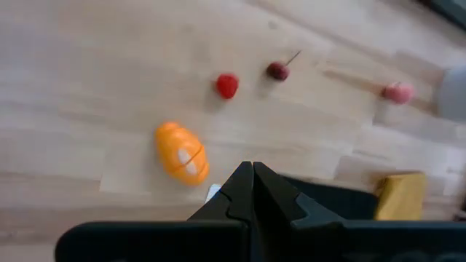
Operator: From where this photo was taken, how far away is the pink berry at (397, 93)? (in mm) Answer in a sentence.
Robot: Looking through the camera, the pink berry at (397, 93) is about 343 millimetres away.
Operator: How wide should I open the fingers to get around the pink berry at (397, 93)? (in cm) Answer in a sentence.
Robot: The span of the pink berry at (397, 93) from edge to edge is 3.0 centimetres.
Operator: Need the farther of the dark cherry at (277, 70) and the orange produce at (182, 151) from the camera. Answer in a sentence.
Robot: Looking at the dark cherry at (277, 70) and the orange produce at (182, 151), the one further back is the dark cherry.
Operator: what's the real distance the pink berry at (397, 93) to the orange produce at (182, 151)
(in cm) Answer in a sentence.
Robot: The actual distance between the pink berry at (397, 93) and the orange produce at (182, 151) is close to 32.0 centimetres.
